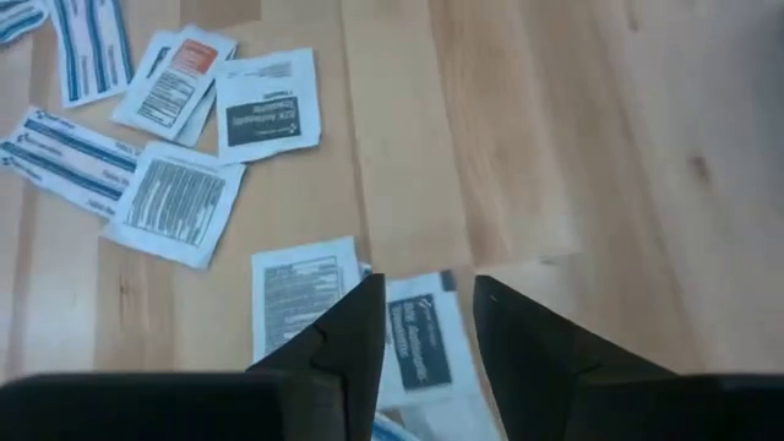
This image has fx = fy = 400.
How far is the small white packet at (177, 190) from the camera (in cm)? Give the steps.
True span ~ 5.2 cm
Endpoints: (155, 254), (192, 151)
Span in pixels = sqrt((192 - 155)**2 + (254 - 151)**2) = 109 px
Depth = focal length * true span / span in pixels = 400 * 5.2 / 109 = 19.1 cm
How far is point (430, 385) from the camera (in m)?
0.159
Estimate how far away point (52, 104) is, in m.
0.208
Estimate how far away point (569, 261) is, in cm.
16.5
